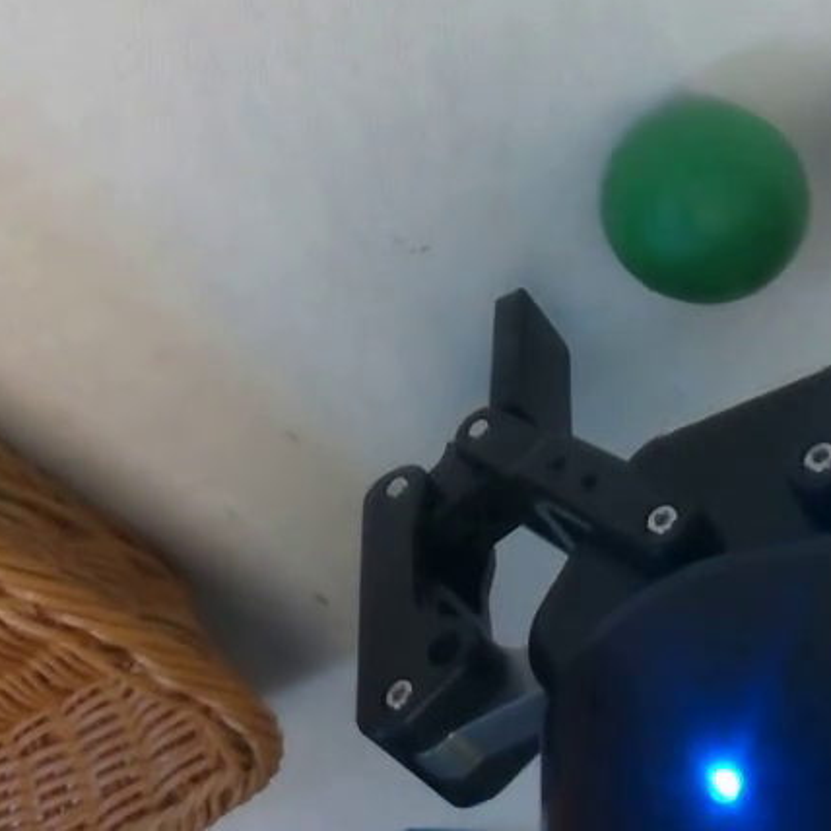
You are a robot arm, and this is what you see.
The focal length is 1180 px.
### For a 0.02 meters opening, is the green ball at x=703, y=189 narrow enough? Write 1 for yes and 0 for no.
0

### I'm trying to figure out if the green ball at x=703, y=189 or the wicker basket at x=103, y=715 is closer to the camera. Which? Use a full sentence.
Comparing the green ball at x=703, y=189 with the wicker basket at x=103, y=715, the nearer to the camera is the green ball.

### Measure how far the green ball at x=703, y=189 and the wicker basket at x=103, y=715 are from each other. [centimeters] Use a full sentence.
From the green ball at x=703, y=189 to the wicker basket at x=103, y=715 it is 25.6 centimeters.

